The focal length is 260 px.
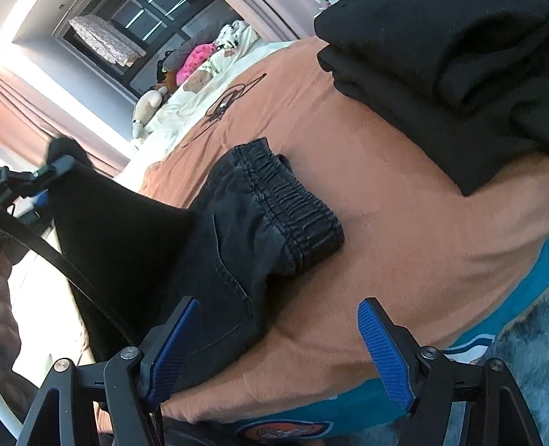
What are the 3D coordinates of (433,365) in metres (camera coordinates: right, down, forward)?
(0.049, 0.044, 0.061)

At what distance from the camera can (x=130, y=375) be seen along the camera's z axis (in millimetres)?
60

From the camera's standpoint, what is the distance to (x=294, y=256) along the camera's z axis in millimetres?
182

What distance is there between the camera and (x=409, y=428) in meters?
0.04

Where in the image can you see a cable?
[227,101]

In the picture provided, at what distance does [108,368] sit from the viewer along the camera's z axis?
2.35 inches

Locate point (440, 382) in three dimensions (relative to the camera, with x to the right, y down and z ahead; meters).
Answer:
(0.048, 0.045, 0.053)

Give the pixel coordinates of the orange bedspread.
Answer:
(400, 244)

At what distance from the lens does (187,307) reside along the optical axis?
99 mm

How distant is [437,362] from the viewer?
0.06 m

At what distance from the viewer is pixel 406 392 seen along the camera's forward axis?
0.06 metres

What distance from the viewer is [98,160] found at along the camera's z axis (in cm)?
130.0
